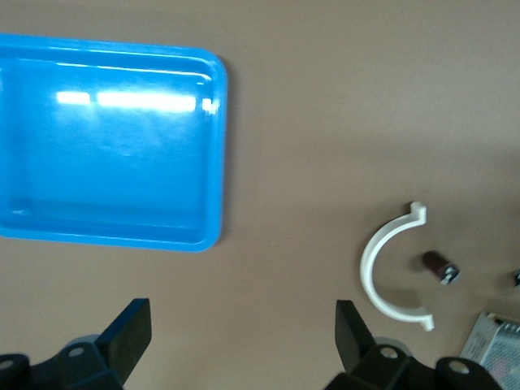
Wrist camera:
For alignment with the blue tray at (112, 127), the direction of travel is left.
Per the wrist feed, pointing the jaws at the blue tray needs a move up.
In camera coordinates, the blue tray has a depth of 426 mm.
